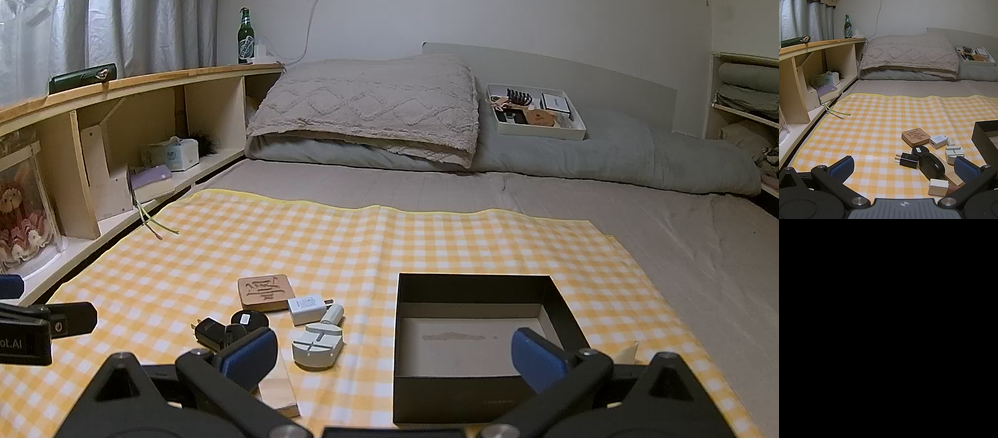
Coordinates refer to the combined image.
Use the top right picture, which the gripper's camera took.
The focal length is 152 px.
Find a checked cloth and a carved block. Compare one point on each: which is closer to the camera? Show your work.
Checked cloth: at (884, 116), depth ≈ 60.7 cm
Carved block: at (915, 137), depth ≈ 46.6 cm
Depths: 46.6 < 60.7
Answer: carved block
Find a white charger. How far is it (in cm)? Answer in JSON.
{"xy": [938, 140], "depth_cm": 44.8}
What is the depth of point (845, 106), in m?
0.652
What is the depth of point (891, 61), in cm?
97.1
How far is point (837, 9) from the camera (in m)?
1.060
